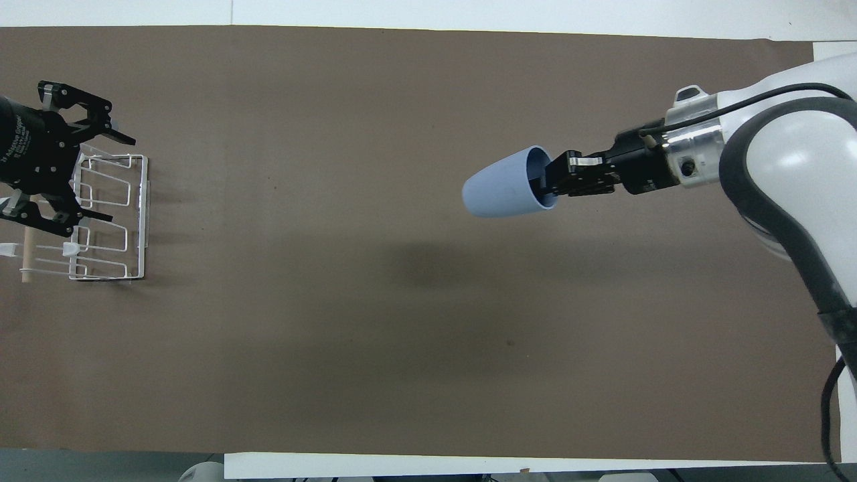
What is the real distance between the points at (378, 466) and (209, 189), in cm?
59.5
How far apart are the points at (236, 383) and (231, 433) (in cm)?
8.6
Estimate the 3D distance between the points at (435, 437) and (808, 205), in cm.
68.2
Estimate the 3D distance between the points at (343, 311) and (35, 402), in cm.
57.0
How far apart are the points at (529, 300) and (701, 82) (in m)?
0.539
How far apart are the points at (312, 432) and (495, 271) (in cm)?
44.1
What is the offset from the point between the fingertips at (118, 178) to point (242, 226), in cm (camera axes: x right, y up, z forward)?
1.3, -4.6, 31.9
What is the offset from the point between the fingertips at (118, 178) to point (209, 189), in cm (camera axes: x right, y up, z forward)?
-4.9, 2.3, 32.2
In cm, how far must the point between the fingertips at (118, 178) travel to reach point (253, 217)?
32.6
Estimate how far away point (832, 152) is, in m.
0.296
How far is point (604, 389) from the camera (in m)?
0.832
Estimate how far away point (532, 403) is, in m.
0.828
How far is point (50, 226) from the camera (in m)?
0.453
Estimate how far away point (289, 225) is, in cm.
85.4
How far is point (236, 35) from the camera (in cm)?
88.0
